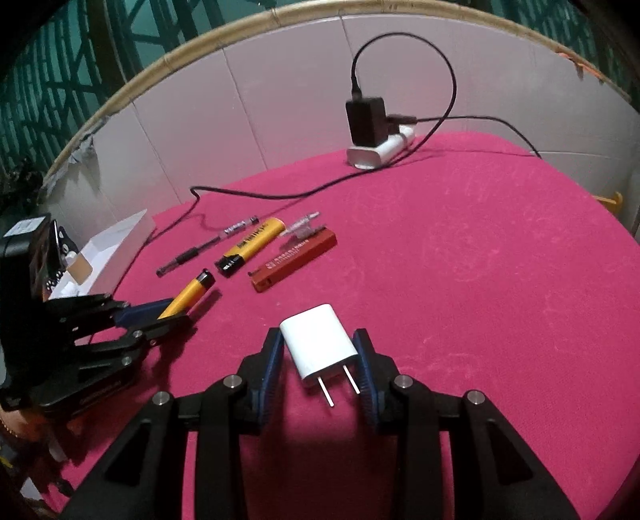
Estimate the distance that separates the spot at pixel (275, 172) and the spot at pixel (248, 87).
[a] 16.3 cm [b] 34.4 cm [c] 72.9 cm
a
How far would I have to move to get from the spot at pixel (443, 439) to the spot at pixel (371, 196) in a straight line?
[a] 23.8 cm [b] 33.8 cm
a
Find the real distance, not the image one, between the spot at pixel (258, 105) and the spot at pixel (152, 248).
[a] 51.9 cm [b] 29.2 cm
b
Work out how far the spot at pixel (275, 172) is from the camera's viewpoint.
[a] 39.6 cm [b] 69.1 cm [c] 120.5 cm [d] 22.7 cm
a
